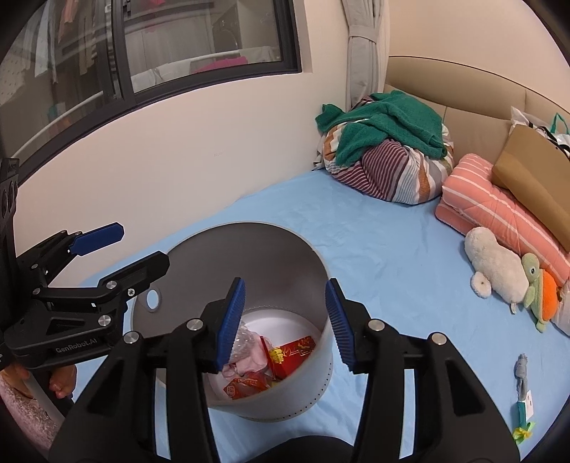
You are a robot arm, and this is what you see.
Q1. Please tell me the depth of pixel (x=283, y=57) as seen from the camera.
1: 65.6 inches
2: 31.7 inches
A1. 2

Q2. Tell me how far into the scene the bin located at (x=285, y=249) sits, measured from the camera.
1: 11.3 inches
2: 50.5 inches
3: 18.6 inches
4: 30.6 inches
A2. 1

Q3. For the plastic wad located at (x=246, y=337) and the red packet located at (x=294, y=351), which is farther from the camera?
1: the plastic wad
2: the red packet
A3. 2

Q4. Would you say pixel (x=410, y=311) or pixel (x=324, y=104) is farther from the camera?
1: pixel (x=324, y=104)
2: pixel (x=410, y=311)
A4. 1

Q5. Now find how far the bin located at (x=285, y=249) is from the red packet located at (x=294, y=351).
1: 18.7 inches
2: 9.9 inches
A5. 2

